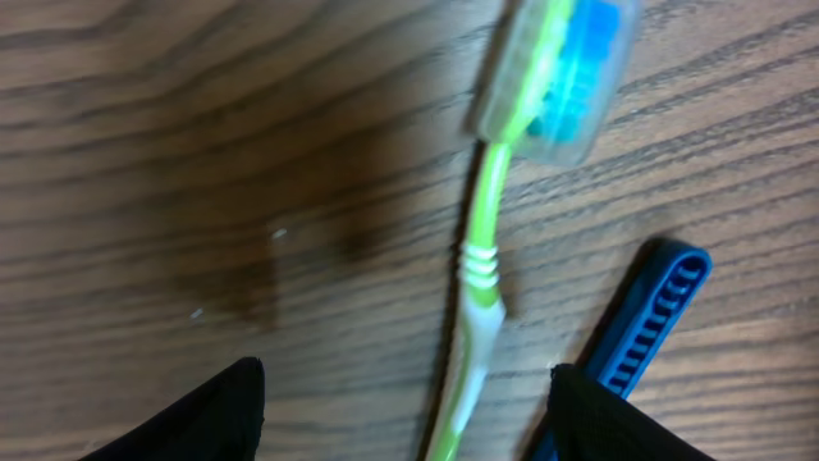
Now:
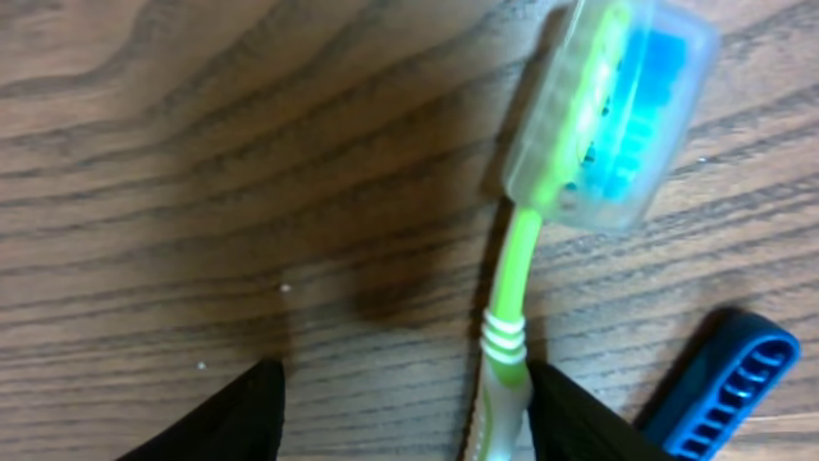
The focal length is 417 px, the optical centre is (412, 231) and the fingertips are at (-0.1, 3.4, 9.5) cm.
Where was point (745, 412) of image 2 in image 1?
[673, 321]
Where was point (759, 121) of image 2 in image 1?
[676, 79]
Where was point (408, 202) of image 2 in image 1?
[395, 149]
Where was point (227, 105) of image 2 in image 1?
[227, 60]
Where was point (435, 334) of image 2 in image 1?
[417, 272]
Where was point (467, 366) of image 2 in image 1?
[446, 300]
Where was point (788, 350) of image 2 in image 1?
[703, 264]
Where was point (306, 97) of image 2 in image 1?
[302, 54]
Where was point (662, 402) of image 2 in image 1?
[609, 324]
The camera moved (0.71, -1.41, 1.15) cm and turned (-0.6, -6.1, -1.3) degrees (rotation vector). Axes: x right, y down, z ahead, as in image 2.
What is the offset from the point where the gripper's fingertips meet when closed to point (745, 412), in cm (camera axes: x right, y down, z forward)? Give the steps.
Match in image 1: (673, 321)
Lens distortion: small
With the camera's turn undone = (673, 321) rotated by (0.6, 6.1, 1.3) degrees = (736, 330)
Disparity in y = 330 - 412 = -82 px
Pixels from centre = 330 - 231 = 99 px
Depth = (focal length * move down - pixels from centre * move ahead) / disparity = (417 * (-1.41) - 99 * 1.15) / (-82) = (-587.97 - 113.85) / (-82) = -701.82 / (-82) = 8.6 cm
Right of the camera = (x - centre x) * depth / focal length = (745 - 412) * 8.6 / 417 = 6.9 cm
Down from the camera = (y - centre y) * depth / focal length = (412 - 231) * 8.6 / 417 = 3.7 cm
Offset = (right, down, depth) - fingertips = (6.9, 3.7, 8.6) - (-0.1, 3.4, 9.5) = (7.0, 0.3, -0.9) cm
Between the fingers? no
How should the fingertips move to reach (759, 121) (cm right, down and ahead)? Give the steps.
Match in image 1: (676, 79)
Lens distortion: small
With the camera's turn undone = (676, 79) rotated by (0.6, 6.1, 1.3) degrees = (748, 69)
Disparity in y = 69 - 121 = -52 px
Pixels from centre = 69 - 231 = -162 px
Depth = (focal length * move down - pixels from centre * move ahead) / disparity = (417 * (-1.41) - (-162) * 1.15) / (-52) = (-587.97 - (-186.3)) / (-52) = -401.67 / (-52) = 7.7 cm
Right of the camera = (x - centre x) * depth / focal length = (759 - 412) * 7.7 / 417 = 6.4 cm
Down from the camera = (y - centre y) * depth / focal length = (121 - 231) * 7.7 / 417 = -2.0 cm
Offset = (right, down, depth) - fingertips = (6.4, -2.0, 7.7) - (-0.1, 3.4, 9.5) = (6.5, -5.4, -1.8) cm
Between the fingers? no
